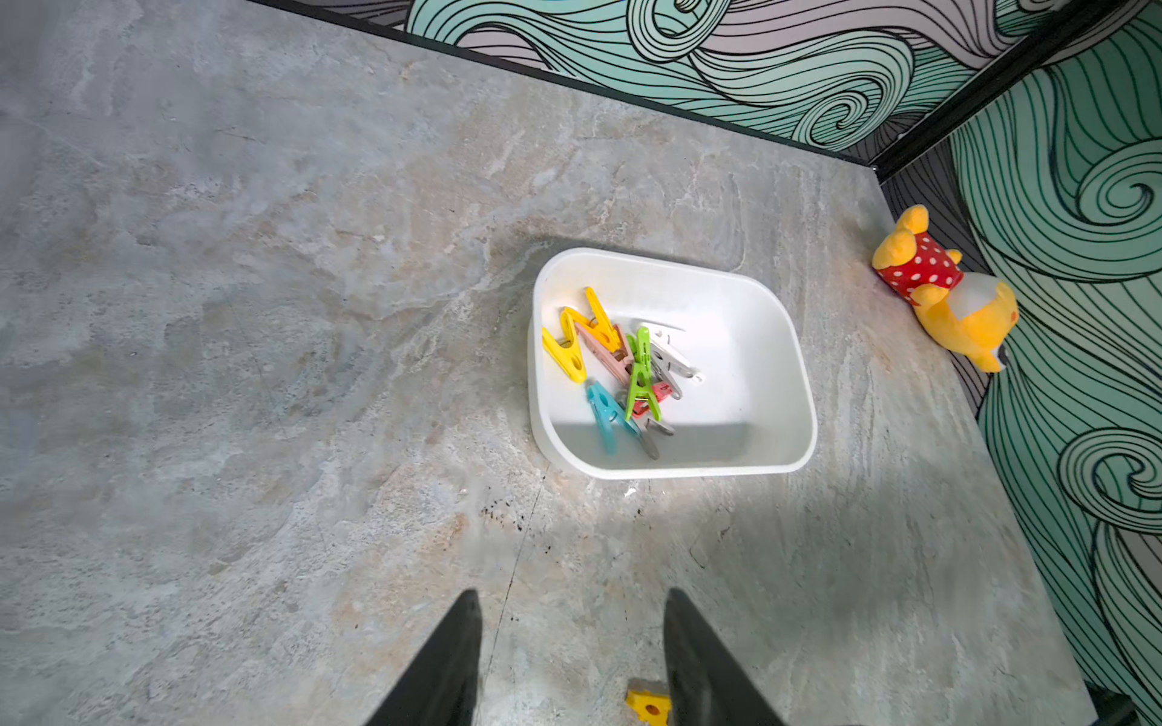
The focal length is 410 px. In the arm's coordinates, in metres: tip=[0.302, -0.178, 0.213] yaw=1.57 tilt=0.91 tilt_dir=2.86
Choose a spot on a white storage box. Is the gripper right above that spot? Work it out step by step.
White storage box: pixel (740, 351)
Where the gripper would land: (469, 568)
Gap right in the image ≈ 0.256 m
Gap up in the image ≈ 0.188 m
Image right, in the arm's axes = (cos(yaw), sin(yaw)) = (cos(1.57), sin(1.57)) = (0.001, 1.000)
Image up, in the arm's axes = (-sin(yaw), cos(yaw)) = (-1.000, 0.001)
Move = gap right × image right + gap up × image up = 0.256 × (0.001, 1.000) + 0.188 × (-1.000, 0.001) = (-0.188, 0.256) m
New position = tip + move = (0.302, -0.178) + (-0.188, 0.256) = (0.114, 0.078) m
Length of the move = √((-0.188)² + 0.256²) = 0.318 m
Lined up (within 0.02 m)? 0.318 ≥ 0.02, so no
